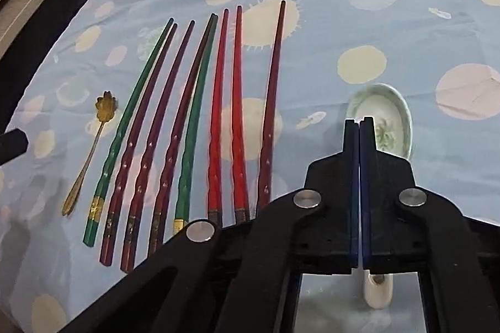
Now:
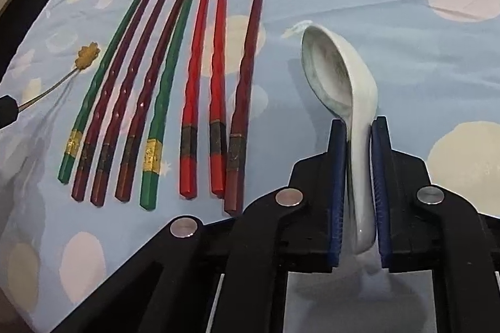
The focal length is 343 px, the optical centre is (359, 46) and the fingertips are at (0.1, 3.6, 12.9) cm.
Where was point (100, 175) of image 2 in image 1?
[128, 246]
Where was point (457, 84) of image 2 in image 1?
[459, 183]
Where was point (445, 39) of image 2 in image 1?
[450, 139]
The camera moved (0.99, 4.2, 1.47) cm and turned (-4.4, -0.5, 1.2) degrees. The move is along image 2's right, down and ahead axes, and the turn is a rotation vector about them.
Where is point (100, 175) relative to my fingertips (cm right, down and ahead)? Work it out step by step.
Match in image 1: (128, 246)
Lens distortion: significant, but it mostly cancels in the depth
Corrected for the turn = (128, 246) rotated by (4.4, 0.5, -1.2) degrees = (145, 216)
Shift in x = 145 - 100 = 45 px
Pixels from centre = 145 - 359 = -214 px
Depth = (focal length × move right - pixels from centre × move ahead) / shift = (343 × 0.99 - (-214) × 1.47) / 45 = (339.57 - (-314.58)) / 45 = 654.15 / 45 = 14.5 cm
Right of the camera ≈ -15.0 cm
Down from the camera ≈ 7.4 cm
Offset = (right, down, depth) - fingertips = (-15.0, 7.4, 14.5) - (0.1, 3.6, 12.9) = (-15.1, 3.8, 1.6) cm
Would the fingertips close on that exact spot? no
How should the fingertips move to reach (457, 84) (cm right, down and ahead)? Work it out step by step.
Match in image 1: (459, 183)
Lens distortion: too large to triangulate
Estimated depth ≈ 16.0 cm
Right of the camera = (x - centre x) × depth / focal length = (457 - 359) × 16.0 / 343 = 4.6 cm
Down from the camera = (y - centre y) × depth / focal length = (84 - 46) × 16.0 / 343 = 1.8 cm
Offset = (right, down, depth) - fingertips = (4.6, 1.8, 16.0) - (0.1, 3.6, 12.9) = (4.5, -1.8, 3.1) cm
Would the fingertips close on that exact spot? no
